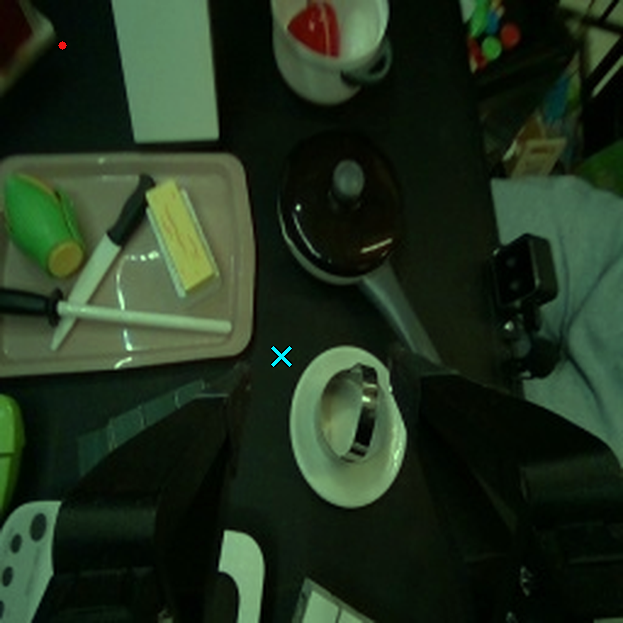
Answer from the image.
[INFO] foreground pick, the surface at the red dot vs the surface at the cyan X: surface at the cyan X
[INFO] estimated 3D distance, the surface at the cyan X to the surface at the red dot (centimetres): 36.2
